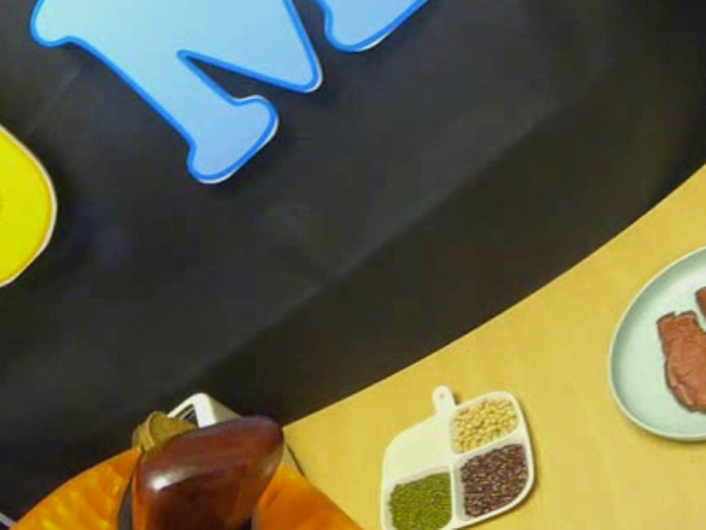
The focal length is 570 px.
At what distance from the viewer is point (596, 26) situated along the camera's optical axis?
45.3 cm

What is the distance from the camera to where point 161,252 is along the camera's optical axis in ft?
1.831

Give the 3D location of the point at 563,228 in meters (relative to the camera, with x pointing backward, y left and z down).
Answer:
(-0.550, -0.223, -0.036)

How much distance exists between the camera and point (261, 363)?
0.626m

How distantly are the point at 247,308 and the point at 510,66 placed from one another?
0.386 meters

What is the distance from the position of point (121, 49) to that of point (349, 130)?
0.770 feet

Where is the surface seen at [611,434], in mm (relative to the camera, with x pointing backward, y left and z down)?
(-397, -220, 153)

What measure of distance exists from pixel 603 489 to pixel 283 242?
39.9 cm

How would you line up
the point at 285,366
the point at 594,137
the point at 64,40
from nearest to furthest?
the point at 64,40, the point at 594,137, the point at 285,366

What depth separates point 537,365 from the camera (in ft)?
1.687

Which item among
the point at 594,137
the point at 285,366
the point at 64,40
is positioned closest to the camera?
the point at 64,40

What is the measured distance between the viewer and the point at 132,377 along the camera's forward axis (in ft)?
2.071

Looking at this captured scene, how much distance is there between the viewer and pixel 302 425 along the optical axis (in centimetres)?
68.1

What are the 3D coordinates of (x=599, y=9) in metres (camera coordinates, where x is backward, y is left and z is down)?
(-0.444, -0.259, -0.256)

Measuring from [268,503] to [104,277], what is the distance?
530mm

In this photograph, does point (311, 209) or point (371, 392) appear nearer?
point (311, 209)

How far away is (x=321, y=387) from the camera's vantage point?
0.649 meters

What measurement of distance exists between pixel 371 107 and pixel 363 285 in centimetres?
20.4

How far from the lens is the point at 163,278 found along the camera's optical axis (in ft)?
1.877

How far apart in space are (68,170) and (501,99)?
17.42 inches

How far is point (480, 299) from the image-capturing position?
0.591 metres

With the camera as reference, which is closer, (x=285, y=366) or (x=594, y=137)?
(x=594, y=137)

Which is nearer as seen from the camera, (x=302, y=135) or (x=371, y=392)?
(x=302, y=135)
